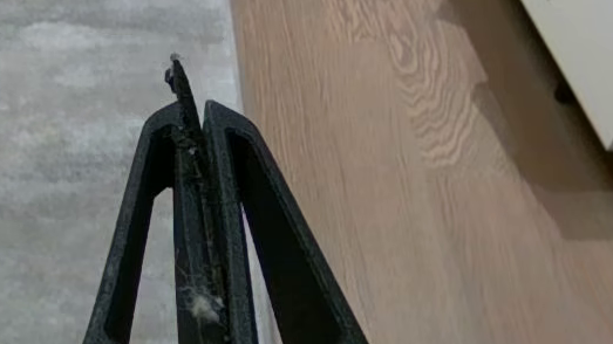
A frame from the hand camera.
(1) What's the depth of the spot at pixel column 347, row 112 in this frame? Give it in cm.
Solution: 128.0
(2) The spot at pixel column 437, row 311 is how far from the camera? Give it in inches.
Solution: 41.3
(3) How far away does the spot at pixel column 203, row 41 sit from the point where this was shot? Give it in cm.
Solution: 134.4
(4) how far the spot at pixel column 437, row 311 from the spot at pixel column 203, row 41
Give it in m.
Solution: 0.616
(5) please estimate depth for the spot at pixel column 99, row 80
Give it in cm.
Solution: 124.1
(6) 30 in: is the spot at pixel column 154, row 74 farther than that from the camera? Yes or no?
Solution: yes
